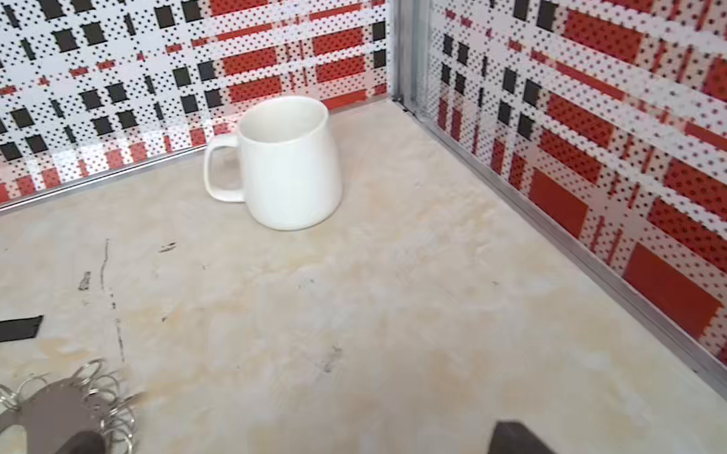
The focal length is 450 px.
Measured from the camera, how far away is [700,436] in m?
0.279

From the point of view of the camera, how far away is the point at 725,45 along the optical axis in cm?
29.7

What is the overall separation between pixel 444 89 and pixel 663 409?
39.7cm

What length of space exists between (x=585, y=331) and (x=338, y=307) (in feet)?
0.544

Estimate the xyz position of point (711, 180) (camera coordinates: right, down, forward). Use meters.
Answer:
(0.224, -0.030, 0.331)

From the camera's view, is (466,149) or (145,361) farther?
(466,149)

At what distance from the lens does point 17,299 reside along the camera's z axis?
0.354m

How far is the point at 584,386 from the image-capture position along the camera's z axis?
29.9cm

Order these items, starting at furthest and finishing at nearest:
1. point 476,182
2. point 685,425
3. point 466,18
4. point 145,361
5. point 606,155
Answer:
point 466,18 > point 476,182 > point 606,155 > point 145,361 > point 685,425

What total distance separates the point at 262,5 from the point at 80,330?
379mm

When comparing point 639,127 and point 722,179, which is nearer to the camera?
point 722,179

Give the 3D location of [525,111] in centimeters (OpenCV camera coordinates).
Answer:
(15.3, -10.7, 46.2)

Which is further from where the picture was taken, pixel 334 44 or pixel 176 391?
pixel 334 44

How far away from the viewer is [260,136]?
1.302ft

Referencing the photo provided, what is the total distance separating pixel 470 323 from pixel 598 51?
0.221m

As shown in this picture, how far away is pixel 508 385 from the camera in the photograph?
29.9 centimetres

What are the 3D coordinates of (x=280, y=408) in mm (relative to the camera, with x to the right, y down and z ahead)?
(-55, 109, 287)

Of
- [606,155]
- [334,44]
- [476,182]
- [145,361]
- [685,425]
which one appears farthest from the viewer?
[334,44]

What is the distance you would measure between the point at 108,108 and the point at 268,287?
325 millimetres

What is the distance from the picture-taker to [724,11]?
29.1cm

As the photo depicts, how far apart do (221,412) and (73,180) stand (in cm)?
39.4

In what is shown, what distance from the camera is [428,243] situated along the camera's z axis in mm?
389

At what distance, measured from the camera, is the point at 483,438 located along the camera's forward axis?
0.276 m
